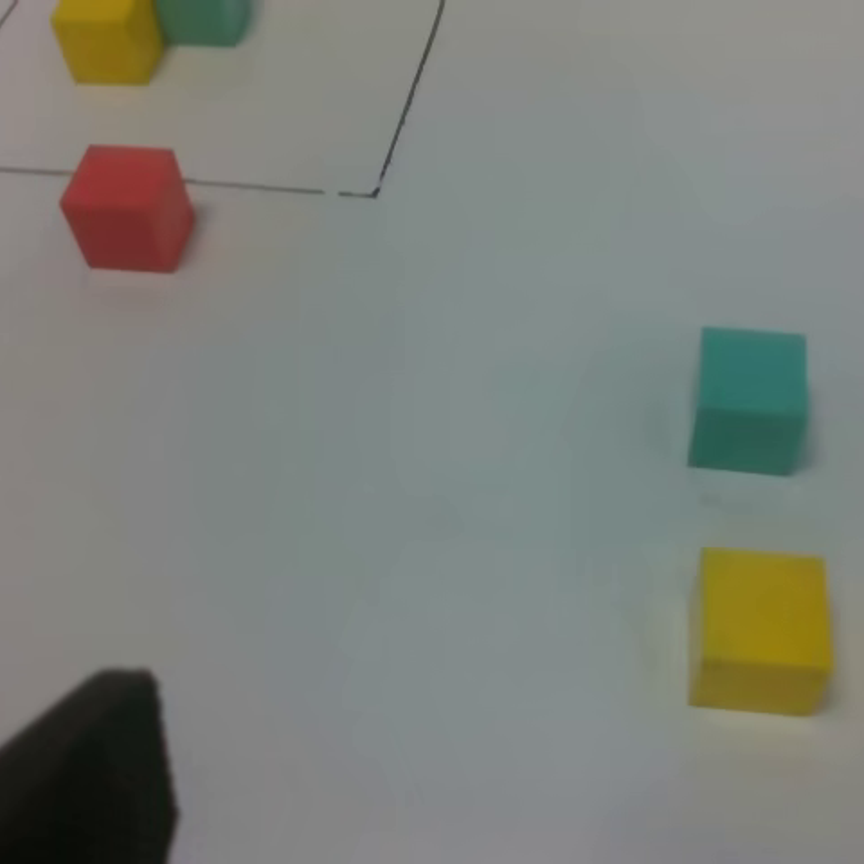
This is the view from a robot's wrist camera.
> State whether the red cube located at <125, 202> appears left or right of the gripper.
Pretty sure it's left.
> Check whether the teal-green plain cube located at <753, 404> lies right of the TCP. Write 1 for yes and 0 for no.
1
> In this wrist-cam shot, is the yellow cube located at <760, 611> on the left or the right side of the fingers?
Right, that's it.
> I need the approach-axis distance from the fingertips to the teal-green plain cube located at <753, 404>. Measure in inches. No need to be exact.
Looks like 11 inches.
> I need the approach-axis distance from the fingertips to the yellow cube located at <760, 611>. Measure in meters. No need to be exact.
Something like 0.20 meters.
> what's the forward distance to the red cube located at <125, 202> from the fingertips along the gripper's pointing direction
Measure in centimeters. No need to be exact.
39 centimeters in the pointing direction.
